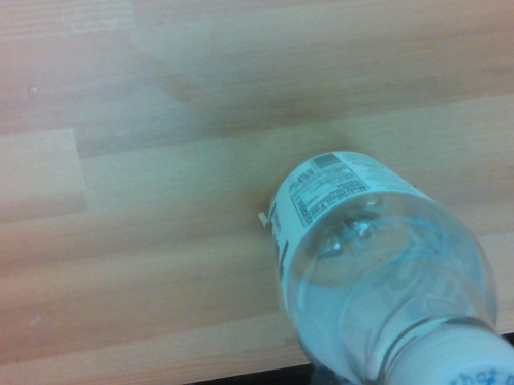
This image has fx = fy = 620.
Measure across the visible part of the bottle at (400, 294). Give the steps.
True size ~ 6.3 cm
Edge pixels: (301, 342), (485, 255)
Size in pixels = sqrt((485 - 301)**2 + (342 - 255)**2) = 204 px
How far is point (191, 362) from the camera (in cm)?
31.9
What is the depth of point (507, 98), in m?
0.32
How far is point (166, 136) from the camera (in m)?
0.30
